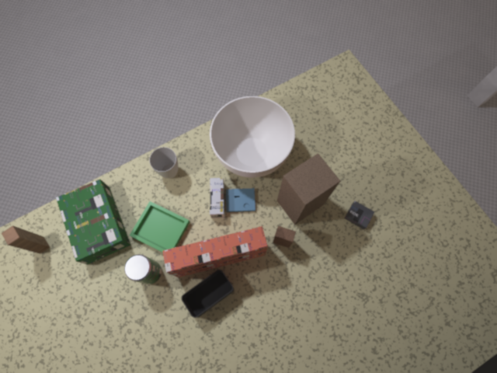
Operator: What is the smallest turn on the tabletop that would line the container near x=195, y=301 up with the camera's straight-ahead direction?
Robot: 54°.
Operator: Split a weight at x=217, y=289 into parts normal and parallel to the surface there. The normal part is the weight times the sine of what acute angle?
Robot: 90°.
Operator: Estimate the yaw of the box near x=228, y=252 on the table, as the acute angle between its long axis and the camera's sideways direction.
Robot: 14°.
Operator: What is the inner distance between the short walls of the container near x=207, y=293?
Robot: 12.2 cm.
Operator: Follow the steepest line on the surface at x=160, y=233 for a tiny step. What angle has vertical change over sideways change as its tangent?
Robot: 0°.
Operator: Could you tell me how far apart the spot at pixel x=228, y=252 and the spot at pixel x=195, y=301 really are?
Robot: 20.5 cm.
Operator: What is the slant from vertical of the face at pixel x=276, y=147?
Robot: 46°.
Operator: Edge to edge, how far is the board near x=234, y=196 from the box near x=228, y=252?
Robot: 7.9 cm.
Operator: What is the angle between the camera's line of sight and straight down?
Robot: 19°.
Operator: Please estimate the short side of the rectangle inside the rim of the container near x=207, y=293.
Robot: 6.2 cm.
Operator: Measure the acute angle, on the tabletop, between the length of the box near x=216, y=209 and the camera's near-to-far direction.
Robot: 2°.
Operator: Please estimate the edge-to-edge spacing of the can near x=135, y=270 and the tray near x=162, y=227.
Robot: 3.0 cm.
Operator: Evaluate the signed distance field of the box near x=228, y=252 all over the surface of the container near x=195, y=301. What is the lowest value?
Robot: 1.3 cm.
